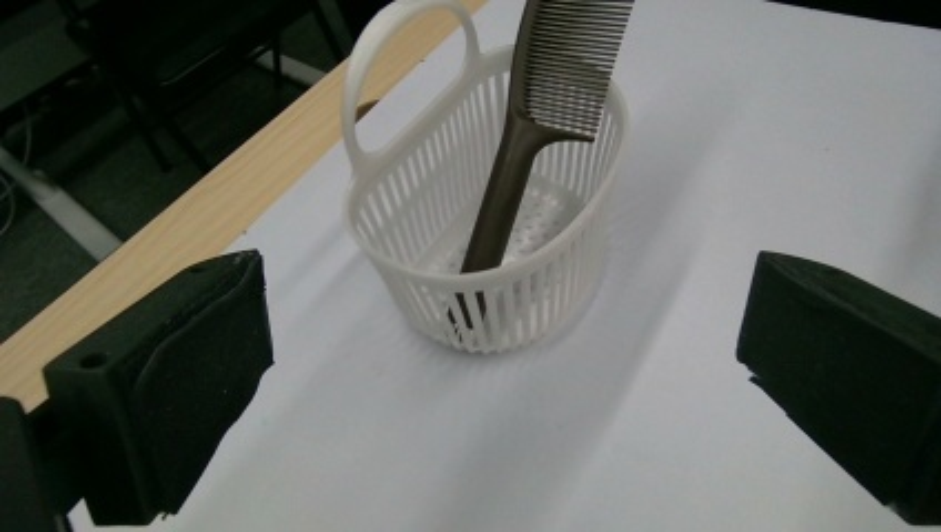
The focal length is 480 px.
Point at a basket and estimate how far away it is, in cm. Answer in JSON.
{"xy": [420, 178], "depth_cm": 24.0}
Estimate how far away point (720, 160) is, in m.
0.312
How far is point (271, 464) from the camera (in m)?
0.235
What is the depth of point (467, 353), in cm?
25.7
